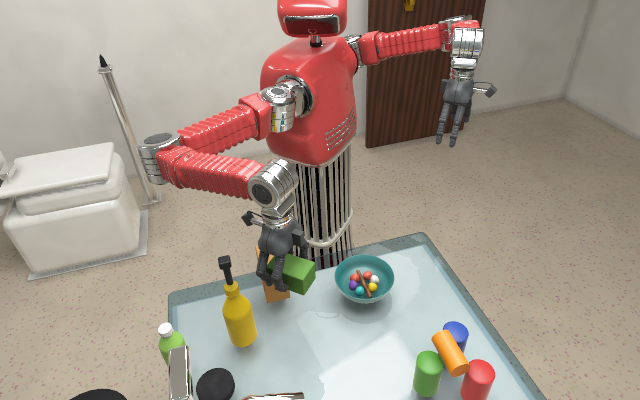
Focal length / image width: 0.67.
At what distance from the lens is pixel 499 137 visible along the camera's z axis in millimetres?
3375

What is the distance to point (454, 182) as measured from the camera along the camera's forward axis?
9.641 ft

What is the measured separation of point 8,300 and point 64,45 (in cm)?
146.8

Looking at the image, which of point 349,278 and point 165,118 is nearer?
point 349,278

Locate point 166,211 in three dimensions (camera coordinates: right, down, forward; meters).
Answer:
(-1.006, 0.075, 2.834)

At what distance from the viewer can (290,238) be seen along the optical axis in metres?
0.837

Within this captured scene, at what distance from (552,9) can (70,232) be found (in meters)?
3.656

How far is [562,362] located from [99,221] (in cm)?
235.1

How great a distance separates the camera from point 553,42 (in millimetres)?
3494

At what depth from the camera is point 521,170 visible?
301.3 centimetres

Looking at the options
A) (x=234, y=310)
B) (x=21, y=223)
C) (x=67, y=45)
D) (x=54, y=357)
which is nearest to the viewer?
(x=234, y=310)

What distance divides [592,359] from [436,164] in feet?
5.250

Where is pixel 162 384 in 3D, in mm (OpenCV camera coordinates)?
(-684, 801, 1878)

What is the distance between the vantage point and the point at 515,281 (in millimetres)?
2238

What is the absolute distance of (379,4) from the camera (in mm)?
2696

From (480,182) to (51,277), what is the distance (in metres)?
2.690

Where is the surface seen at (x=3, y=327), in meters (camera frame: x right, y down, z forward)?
(-1.579, 0.636, 2.158)

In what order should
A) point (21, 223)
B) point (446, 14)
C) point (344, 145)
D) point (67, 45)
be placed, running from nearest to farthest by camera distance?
point (344, 145), point (21, 223), point (67, 45), point (446, 14)

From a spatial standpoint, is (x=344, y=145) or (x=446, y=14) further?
(x=446, y=14)

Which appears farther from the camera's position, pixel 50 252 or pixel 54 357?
pixel 50 252

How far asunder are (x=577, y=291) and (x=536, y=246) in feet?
1.099

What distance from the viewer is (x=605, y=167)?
299.5 cm

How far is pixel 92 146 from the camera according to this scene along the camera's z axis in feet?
7.950
